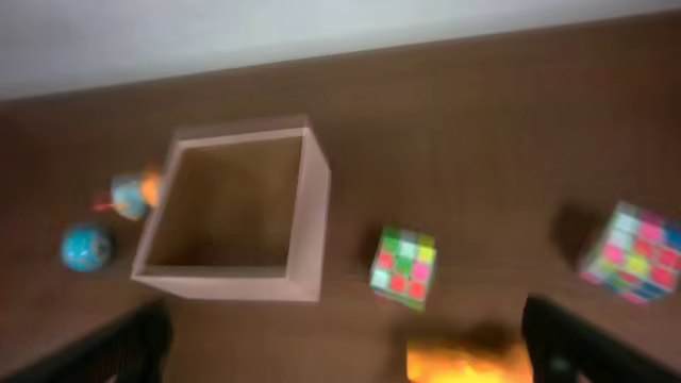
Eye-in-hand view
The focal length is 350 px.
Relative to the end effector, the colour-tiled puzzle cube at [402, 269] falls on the right.
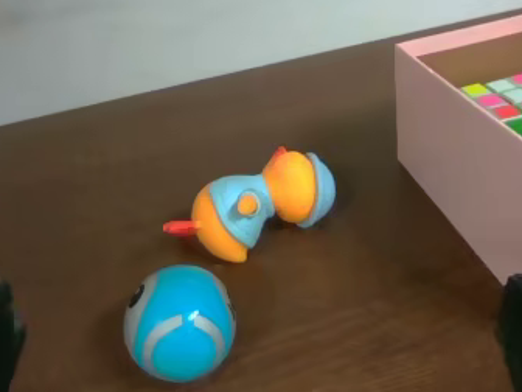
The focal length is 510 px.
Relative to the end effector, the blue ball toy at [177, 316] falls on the left.
